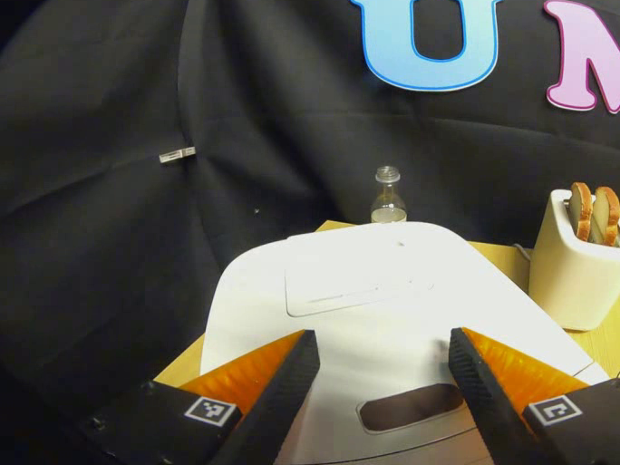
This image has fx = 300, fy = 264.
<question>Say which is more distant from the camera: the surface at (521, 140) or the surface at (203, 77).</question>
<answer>I think the surface at (203, 77).</answer>
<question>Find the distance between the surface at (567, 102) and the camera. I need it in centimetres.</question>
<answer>The depth is 32.8 cm.</answer>
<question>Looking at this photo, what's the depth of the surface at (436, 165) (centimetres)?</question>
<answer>Depth: 53.2 cm.</answer>
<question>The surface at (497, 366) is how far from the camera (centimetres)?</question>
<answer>It's roughly 9.3 cm from the lens.</answer>
